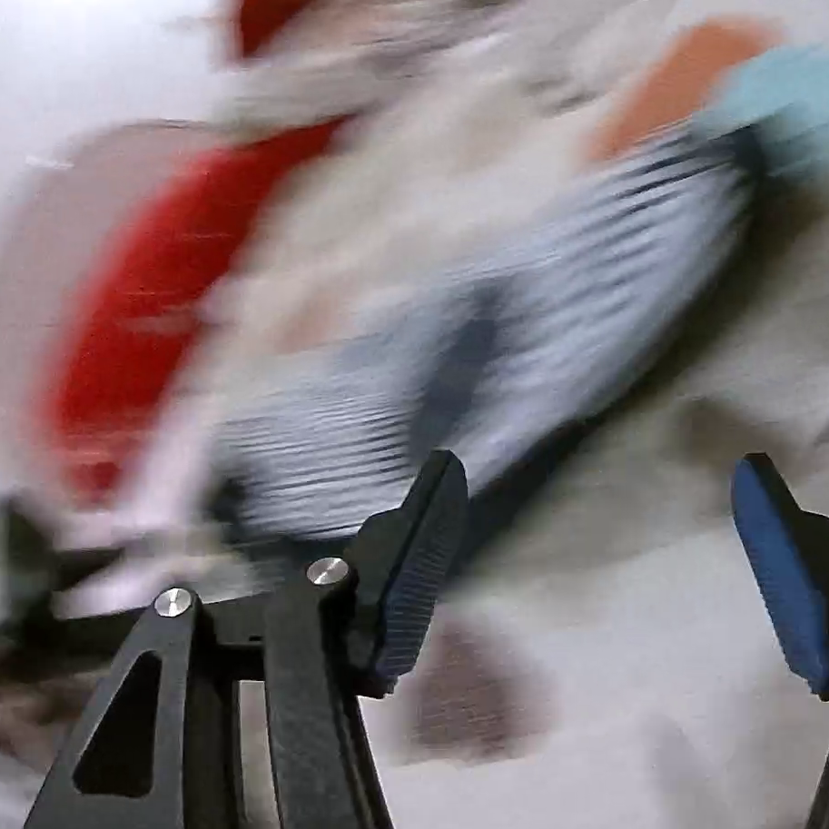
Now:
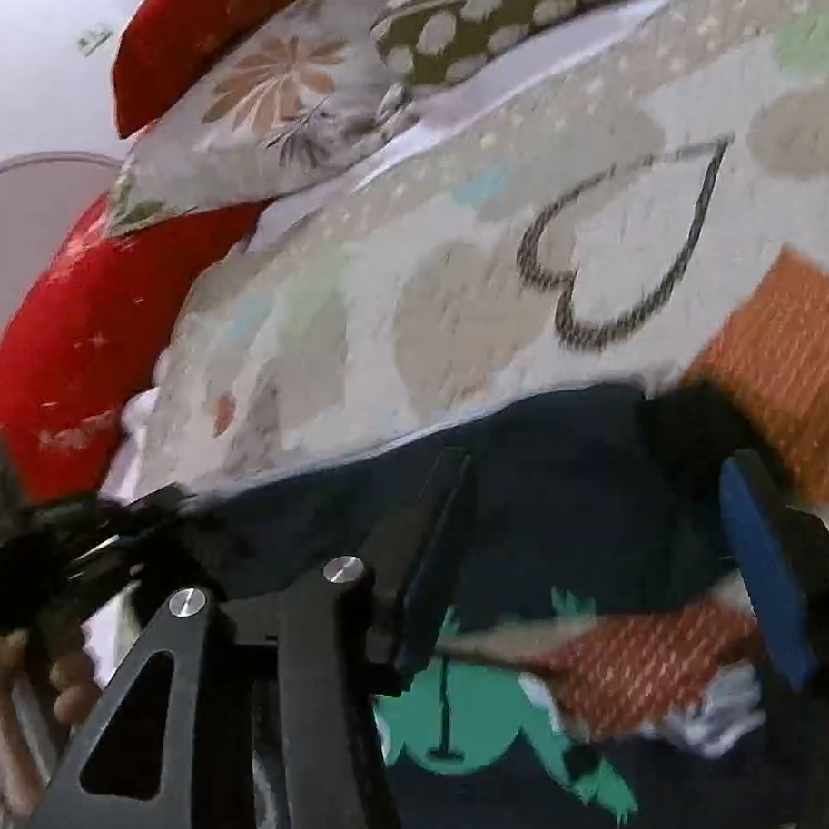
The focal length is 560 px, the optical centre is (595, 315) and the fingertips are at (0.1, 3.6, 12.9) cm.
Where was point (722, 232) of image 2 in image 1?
[666, 22]
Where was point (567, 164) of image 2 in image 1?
[575, 20]
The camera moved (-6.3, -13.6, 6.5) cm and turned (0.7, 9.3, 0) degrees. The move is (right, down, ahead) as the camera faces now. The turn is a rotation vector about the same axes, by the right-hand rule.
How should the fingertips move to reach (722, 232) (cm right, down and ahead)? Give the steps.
Same point in image 1: (666, 22)
Lens distortion: too large to triangulate
Depth ≈ 24.4 cm
Right of the camera ≈ 5.7 cm
Down from the camera ≈ -3.7 cm
From the fingertips = (right, down, depth) - fingertips = (5.7, -3.7, 24.4) - (0.1, 3.6, 12.9) = (5.6, -7.3, 11.5) cm
Is that point where the fingertips would close? no
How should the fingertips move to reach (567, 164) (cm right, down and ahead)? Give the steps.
Same point in image 1: (575, 20)
Lens distortion: too large to triangulate
Depth ≈ 33.0 cm
Right of the camera ≈ -1.7 cm
Down from the camera ≈ -9.1 cm
From the fingertips = (right, down, depth) - fingertips = (-1.7, -9.1, 33.0) - (0.1, 3.6, 12.9) = (-1.8, -12.7, 20.1) cm
Is that point where the fingertips would close? no
